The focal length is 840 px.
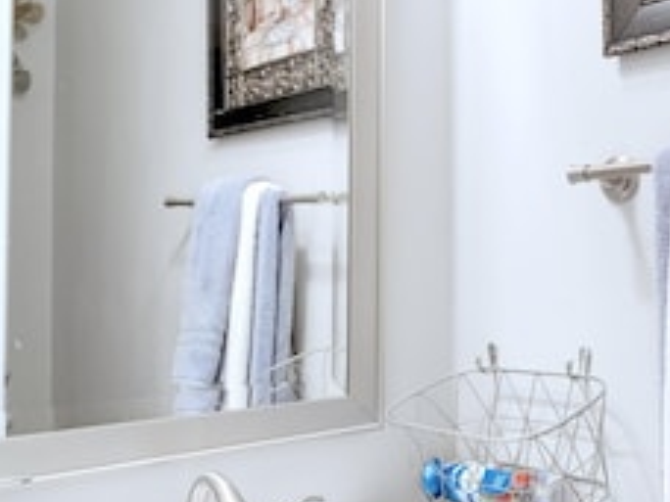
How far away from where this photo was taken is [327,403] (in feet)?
3.95

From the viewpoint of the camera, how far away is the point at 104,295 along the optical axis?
1.09 metres

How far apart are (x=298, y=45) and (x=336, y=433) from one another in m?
0.55

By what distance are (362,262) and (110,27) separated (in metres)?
0.44

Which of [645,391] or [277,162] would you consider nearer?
[645,391]

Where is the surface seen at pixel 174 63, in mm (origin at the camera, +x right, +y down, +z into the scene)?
(-191, -239, 1160)

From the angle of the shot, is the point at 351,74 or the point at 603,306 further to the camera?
the point at 351,74

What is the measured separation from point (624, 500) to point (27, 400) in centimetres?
72

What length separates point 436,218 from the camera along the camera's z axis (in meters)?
1.31

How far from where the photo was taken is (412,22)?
1.30 metres

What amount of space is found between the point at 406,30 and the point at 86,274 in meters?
0.58

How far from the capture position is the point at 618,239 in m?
1.03

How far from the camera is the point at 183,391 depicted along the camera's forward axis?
3.69ft

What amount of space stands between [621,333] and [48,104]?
734 millimetres

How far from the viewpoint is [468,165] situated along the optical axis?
1277mm

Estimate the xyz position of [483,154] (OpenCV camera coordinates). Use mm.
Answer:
(227, -145, 1248)

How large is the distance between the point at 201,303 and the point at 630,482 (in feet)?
1.97

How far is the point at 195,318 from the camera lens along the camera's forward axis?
114 cm

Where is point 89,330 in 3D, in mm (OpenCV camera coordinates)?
(-271, 94, 1070)

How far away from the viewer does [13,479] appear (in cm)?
99

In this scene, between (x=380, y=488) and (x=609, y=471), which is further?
(x=380, y=488)
